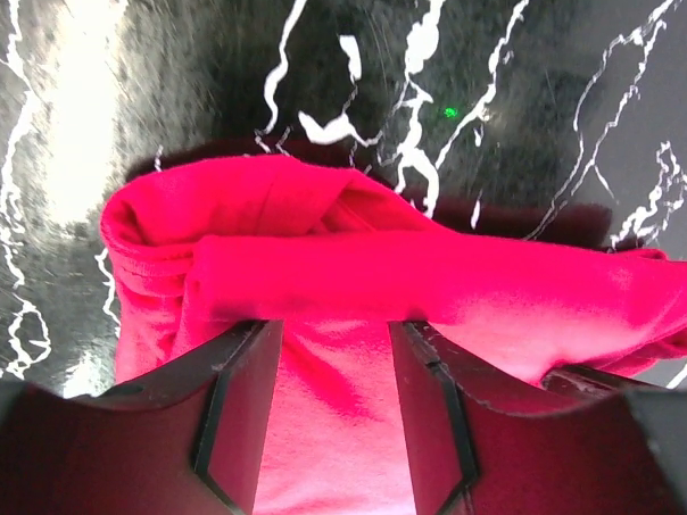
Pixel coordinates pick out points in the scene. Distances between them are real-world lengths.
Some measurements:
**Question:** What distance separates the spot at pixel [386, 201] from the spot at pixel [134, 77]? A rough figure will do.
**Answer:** 76 mm

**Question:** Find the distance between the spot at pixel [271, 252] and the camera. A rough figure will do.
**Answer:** 123 mm

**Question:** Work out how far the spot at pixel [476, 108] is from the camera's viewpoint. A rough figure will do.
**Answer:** 135 mm

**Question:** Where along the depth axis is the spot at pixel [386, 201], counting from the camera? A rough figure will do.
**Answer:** 136 mm

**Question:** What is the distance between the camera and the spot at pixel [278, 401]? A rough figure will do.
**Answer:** 153 mm

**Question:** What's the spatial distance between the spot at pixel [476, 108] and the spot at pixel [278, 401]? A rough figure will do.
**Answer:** 116 mm

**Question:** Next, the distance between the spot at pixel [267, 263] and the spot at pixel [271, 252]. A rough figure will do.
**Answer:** 3 mm

